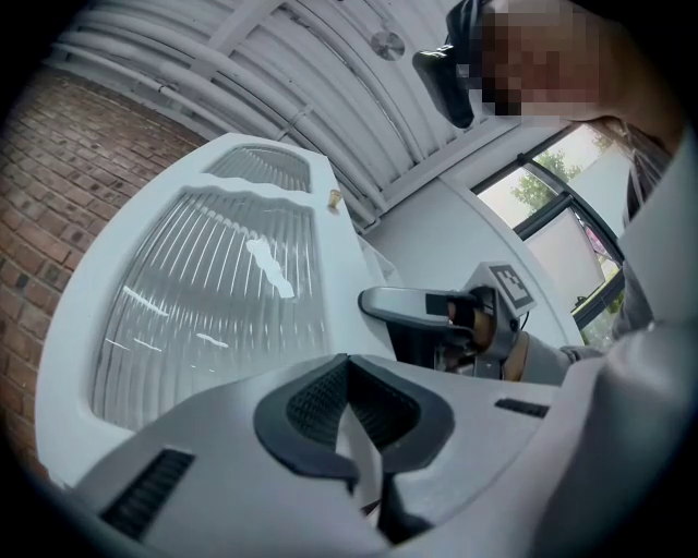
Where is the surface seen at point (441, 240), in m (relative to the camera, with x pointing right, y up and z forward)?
(0.753, 0.298, 1.216)

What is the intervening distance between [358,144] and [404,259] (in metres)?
1.120

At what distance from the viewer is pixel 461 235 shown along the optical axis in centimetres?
110.9

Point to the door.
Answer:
(208, 295)

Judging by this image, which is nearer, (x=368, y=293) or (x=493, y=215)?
(x=368, y=293)

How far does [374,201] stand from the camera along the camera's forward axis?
1.281m

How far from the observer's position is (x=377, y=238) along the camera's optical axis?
66.03 inches

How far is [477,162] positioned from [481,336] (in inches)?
77.30

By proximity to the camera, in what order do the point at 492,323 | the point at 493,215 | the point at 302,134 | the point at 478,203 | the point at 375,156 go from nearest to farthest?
the point at 492,323
the point at 302,134
the point at 493,215
the point at 478,203
the point at 375,156

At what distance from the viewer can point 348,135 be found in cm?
115.5

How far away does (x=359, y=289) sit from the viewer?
6.41 inches

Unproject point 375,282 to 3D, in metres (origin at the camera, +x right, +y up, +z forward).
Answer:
(0.118, -0.025, 0.697)

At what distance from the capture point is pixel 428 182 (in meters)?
1.478

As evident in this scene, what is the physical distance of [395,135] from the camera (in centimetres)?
121.3

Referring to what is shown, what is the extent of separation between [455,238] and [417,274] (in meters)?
0.420

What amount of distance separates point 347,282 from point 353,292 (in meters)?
0.012

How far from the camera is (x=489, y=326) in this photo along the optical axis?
0.121 metres

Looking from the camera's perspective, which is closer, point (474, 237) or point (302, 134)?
point (302, 134)
